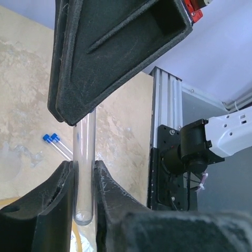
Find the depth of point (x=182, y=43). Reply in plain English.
From the viewpoint of this photo, point (x=182, y=43) is 62.8 cm away.
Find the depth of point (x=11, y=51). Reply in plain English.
From the viewpoint of this photo, point (x=11, y=51) is 48.1 cm away.
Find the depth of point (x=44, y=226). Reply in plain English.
From the viewpoint of this photo, point (x=44, y=226) is 6.1 cm away.
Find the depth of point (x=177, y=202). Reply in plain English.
From the viewpoint of this photo, point (x=177, y=202) is 51.2 cm away.
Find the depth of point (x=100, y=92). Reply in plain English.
From the viewpoint of this photo, point (x=100, y=92) is 11.4 cm away.
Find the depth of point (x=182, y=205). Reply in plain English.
From the viewpoint of this photo, point (x=182, y=205) is 51.8 cm away.
